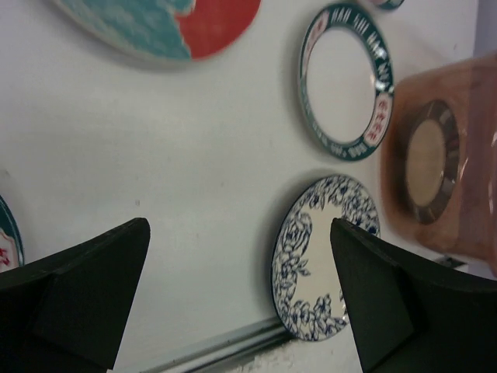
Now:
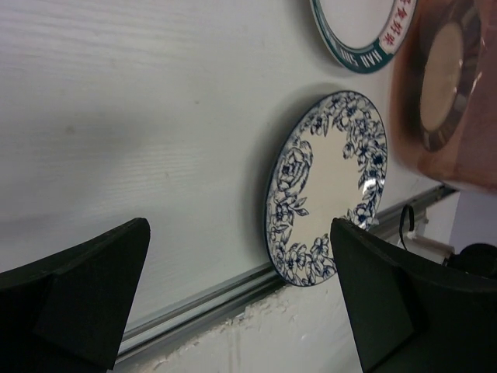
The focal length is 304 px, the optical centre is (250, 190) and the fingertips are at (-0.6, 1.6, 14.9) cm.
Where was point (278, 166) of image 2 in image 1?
[282, 232]
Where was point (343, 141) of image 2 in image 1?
[339, 214]
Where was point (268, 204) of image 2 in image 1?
[274, 263]
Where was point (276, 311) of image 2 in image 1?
[283, 364]
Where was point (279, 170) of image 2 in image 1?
[284, 236]
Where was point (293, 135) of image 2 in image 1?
[295, 208]
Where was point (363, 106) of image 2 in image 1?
[353, 186]
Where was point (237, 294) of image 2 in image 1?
[247, 345]
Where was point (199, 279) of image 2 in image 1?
[215, 326]
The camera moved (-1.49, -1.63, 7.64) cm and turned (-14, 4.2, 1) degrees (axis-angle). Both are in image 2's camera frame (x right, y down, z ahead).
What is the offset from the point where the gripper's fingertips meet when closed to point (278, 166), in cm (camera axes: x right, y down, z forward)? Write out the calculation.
Same point in image 1: (282, 232)
Lens distortion: small
With the camera's turn undone = (282, 232) rotated by (14, -4.2, -1) degrees = (259, 157)
Shift in x = 259 − 278 = -19 px
Pixels from centre = 259 − 250 = 9 px
Depth = (focal length × move right − pixels from centre × move ahead) / shift = (304 × (-1.49) − 9 × 7.64) / (-19) = (-452.96 − 68.76) / (-19) = -521.72 / (-19) = 27.5 cm
Right of the camera = (x − centre x) × depth / focal length = (278 − 250) × 27.5 / 304 = 2.5 cm
Down from the camera = (y − centre y) × depth / focal length = (166 − 190) × 27.5 / 304 = -2.2 cm
From the fingertips = (right, down, depth) − fingertips = (2.5, -2.2, 27.5) − (-0.6, 1.6, 14.9) = (3.1, -3.8, 12.6) cm
Between the fingers? no
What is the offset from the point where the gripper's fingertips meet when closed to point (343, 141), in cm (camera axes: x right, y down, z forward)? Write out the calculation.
Same point in image 1: (339, 214)
Lens distortion: small
With the camera's turn undone = (339, 214) rotated by (14, -4.2, -1) degrees = (316, 138)
Shift in x = 316 − 343 = -27 px
Pixels from centre = 316 − 250 = 66 px
Depth = (focal length × move right − pixels from centre × move ahead) / shift = (304 × (-1.49) − 66 × 7.64) / (-27) = (-452.96 − 504.24) / (-27) = -957.2 / (-27) = 35.5 cm
Right of the camera = (x − centre x) × depth / focal length = (343 − 250) × 35.5 / 304 = 10.9 cm
Down from the camera = (y − centre y) × depth / focal length = (141 − 190) × 35.5 / 304 = -5.7 cm
From the fingertips = (right, down, depth) − fingertips = (10.9, -5.7, 35.5) − (-0.6, 1.6, 14.9) = (11.5, -7.3, 20.6) cm
Between the fingers? no
